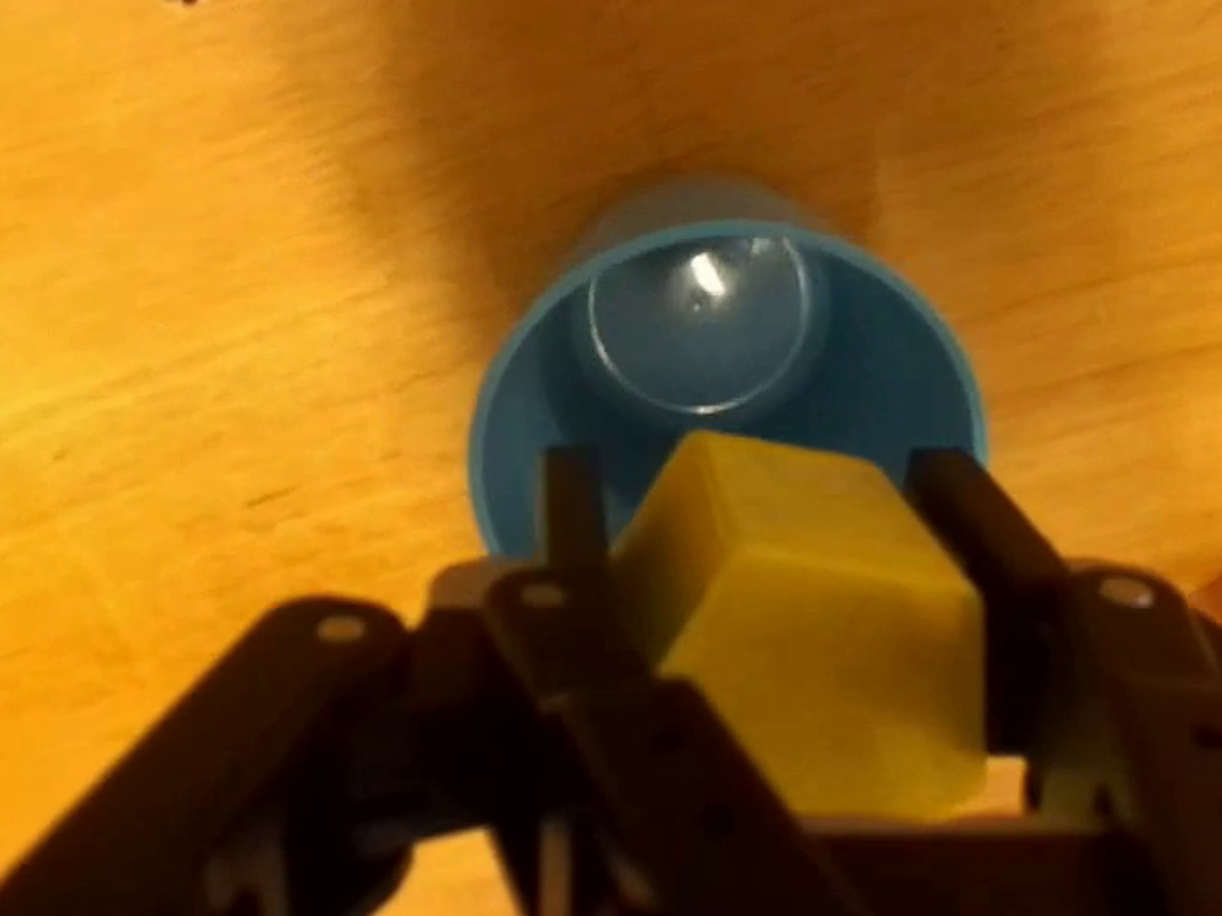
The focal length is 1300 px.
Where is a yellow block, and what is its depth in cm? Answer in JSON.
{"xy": [797, 598], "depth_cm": 13.4}
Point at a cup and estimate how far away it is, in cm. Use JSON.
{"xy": [719, 322], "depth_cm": 26.6}
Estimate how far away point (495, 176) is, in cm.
27.5
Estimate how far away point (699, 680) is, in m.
0.135
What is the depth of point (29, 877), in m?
0.088
